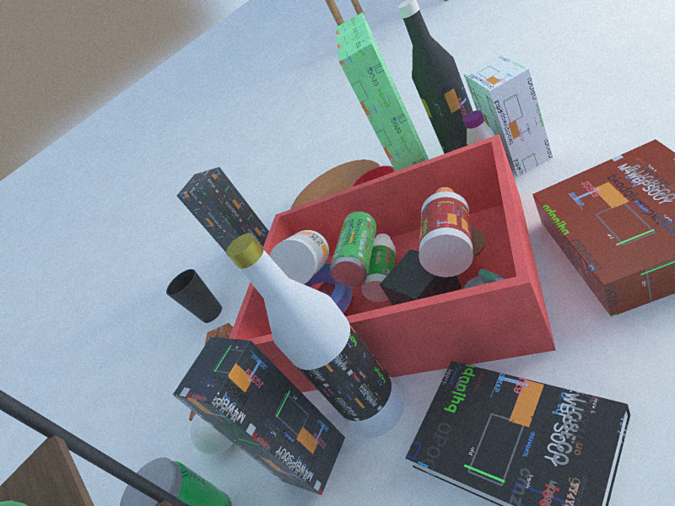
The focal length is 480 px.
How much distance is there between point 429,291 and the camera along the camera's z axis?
0.64 meters

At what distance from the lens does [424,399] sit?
585 millimetres

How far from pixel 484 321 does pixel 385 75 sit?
0.38 m

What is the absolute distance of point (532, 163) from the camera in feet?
2.59

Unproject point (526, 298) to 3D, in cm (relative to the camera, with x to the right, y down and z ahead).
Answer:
(19.7, 4.7, 49.6)

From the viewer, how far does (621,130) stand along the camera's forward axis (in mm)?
758

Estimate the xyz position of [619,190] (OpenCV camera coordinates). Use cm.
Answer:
(35.3, -7.9, 59.5)

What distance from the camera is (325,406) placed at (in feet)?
2.14

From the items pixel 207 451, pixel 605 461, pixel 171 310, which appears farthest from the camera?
pixel 171 310

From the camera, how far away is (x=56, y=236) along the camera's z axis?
76.87 inches

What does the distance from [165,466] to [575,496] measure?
433 millimetres

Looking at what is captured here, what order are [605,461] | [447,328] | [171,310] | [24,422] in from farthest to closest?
[171,310]
[447,328]
[605,461]
[24,422]

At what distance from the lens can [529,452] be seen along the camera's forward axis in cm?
46.1

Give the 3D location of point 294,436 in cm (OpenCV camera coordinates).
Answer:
(-4.7, 20.4, 52.8)

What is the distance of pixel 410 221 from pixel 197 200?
0.43 m

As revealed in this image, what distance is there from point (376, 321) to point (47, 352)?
102.7 centimetres

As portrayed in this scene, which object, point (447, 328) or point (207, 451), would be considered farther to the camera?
point (207, 451)

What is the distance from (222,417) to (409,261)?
342 millimetres

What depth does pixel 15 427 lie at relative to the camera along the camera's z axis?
3.338 feet

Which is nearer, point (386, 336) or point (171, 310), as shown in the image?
point (386, 336)

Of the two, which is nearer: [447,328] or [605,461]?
[605,461]

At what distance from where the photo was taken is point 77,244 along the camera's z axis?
1.74m

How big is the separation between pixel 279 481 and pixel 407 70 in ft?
3.82
